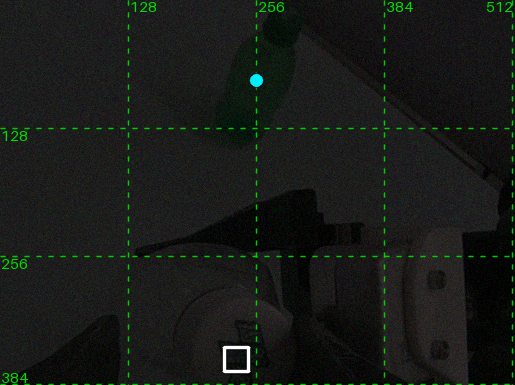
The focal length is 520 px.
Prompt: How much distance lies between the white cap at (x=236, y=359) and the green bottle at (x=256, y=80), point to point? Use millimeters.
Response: 400 millimetres

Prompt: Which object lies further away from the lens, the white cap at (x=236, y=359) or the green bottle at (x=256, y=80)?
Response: the green bottle

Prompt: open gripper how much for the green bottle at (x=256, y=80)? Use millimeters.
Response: 59 millimetres

